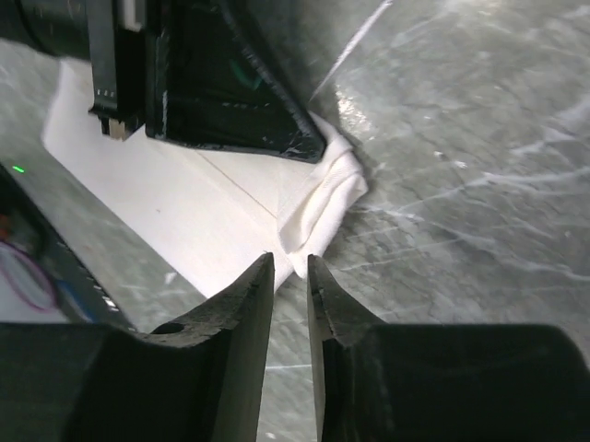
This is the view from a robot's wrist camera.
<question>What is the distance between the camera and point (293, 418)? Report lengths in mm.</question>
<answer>316 millimeters, roughly.</answer>
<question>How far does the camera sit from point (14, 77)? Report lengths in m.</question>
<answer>Approximately 0.336 meters.</answer>
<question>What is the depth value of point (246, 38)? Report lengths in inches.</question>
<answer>It's about 6.2 inches away.</answer>
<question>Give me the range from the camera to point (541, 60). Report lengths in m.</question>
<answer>Depth: 0.145 meters.</answer>
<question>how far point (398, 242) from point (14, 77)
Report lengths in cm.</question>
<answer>My estimate is 37.9 centimeters.</answer>
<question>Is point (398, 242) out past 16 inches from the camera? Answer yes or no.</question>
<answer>No</answer>
